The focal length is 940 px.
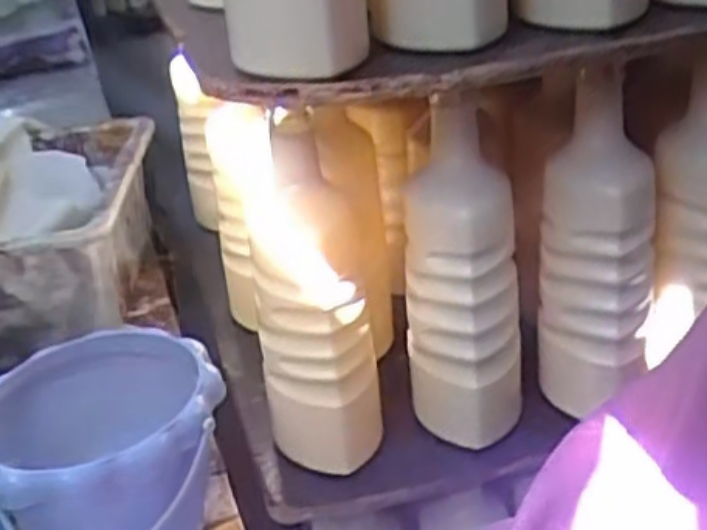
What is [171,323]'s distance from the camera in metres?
0.931

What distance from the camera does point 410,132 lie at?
70.2 centimetres

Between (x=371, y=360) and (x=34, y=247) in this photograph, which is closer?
(x=371, y=360)

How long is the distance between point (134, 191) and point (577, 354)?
51.6 cm

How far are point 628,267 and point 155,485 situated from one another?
311mm

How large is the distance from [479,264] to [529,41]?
5.57 inches

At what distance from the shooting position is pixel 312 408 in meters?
0.595

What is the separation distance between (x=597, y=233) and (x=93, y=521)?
34.3 cm

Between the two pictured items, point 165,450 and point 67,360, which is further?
point 67,360

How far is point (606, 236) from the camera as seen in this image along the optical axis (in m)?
0.566

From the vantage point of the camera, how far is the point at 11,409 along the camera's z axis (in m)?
0.618

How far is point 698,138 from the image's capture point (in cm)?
59.4

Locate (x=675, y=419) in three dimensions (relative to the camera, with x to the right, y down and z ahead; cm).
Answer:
(9.9, 4.7, 29.2)

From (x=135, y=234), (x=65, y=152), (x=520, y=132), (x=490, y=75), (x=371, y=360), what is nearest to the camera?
(x=490, y=75)

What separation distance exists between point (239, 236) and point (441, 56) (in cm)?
33.1

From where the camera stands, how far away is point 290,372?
594mm

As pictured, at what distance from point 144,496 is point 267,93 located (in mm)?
239

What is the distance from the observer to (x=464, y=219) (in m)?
0.563

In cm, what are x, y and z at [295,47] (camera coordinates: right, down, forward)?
(-3.0, -11.3, 48.9)

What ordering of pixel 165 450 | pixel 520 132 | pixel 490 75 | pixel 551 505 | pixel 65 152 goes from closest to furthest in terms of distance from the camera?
pixel 551 505, pixel 490 75, pixel 165 450, pixel 520 132, pixel 65 152

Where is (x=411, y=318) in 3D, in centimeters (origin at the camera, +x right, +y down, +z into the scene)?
(3.8, 3.5, 62.3)

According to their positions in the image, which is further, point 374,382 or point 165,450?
point 374,382

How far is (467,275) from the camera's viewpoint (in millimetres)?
571
